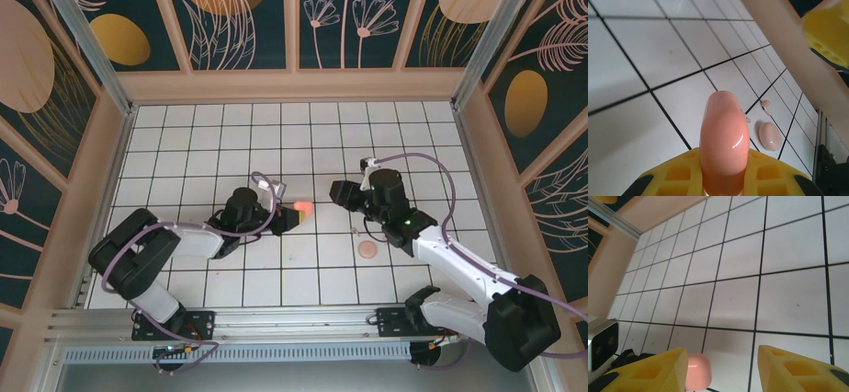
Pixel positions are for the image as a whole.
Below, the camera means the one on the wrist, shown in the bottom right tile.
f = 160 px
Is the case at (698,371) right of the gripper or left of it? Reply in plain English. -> Horizontally, the case at (698,371) is offset from the gripper to the left.
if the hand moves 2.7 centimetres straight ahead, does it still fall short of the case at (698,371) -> Yep.
